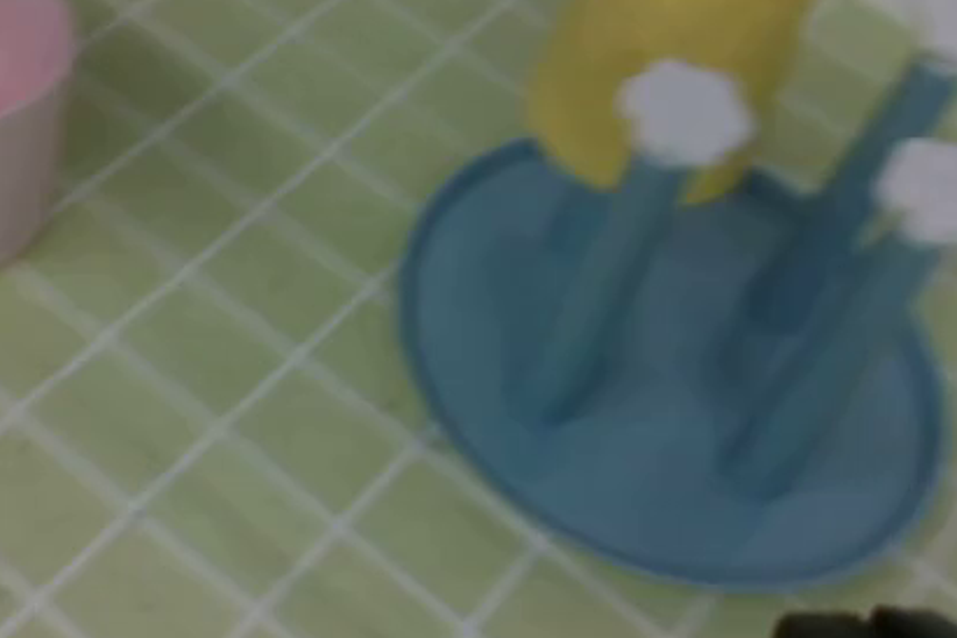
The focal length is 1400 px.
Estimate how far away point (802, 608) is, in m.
0.447
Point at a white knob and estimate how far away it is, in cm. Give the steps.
Location: (690, 117)
Edges: (632, 143), (734, 84)
Apparent size = sqrt((734 - 632)**2 + (143 - 84)**2) = 118 px
Actual size ~ 3.2 cm
Depth = focal length * actual size / apparent size = 1400 * 3.2 / 118 = 38.0 cm
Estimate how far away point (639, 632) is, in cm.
43.5
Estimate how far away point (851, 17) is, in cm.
62.6
